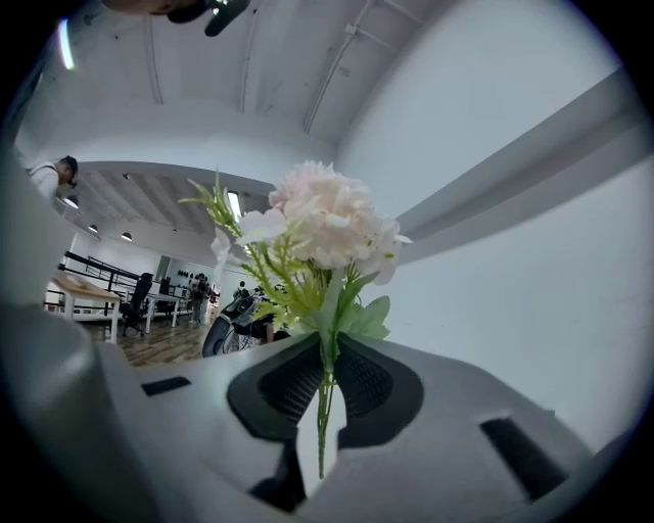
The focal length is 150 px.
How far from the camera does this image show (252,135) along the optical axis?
1372 millimetres

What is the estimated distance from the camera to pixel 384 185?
2.376 ft

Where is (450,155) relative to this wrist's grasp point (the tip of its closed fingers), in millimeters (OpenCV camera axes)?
(420, -403, 272)

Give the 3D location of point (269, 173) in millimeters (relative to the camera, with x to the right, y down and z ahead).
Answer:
(-574, -850, 1348)

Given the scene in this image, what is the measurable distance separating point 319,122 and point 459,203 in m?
1.876

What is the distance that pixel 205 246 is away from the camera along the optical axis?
440.9 cm

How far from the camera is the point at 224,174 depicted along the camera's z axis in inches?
46.96

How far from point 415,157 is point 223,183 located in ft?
5.534

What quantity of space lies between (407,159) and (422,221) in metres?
0.291

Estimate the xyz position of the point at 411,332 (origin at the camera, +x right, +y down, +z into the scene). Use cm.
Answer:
(37.2, 32.6, 59.9)

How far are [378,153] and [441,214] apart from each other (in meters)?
0.573

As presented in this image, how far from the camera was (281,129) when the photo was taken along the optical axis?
153.0cm

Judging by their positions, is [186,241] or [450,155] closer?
[450,155]

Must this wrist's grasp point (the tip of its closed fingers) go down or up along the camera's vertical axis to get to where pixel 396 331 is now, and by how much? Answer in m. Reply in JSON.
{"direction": "down", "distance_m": 0.300}

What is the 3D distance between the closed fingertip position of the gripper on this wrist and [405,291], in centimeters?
69.5

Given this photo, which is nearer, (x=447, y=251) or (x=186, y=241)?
(x=447, y=251)

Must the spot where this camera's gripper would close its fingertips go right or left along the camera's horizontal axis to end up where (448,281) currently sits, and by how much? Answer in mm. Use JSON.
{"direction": "right", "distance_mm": 462}

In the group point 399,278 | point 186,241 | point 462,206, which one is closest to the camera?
point 462,206

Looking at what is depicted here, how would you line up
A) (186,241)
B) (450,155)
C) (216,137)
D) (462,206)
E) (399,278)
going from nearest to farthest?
1. (450,155)
2. (462,206)
3. (399,278)
4. (216,137)
5. (186,241)

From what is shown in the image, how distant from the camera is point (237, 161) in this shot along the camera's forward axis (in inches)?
49.08

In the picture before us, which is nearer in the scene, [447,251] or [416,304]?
[447,251]

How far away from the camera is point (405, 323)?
64.2 centimetres

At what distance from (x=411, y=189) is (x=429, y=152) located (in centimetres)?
16.8

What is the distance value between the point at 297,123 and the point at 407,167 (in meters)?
1.930

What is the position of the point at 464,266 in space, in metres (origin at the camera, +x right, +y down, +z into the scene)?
(0.484, 0.024, 0.440)

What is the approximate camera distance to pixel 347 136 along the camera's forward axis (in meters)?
1.455

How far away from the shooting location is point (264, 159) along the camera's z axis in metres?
1.360
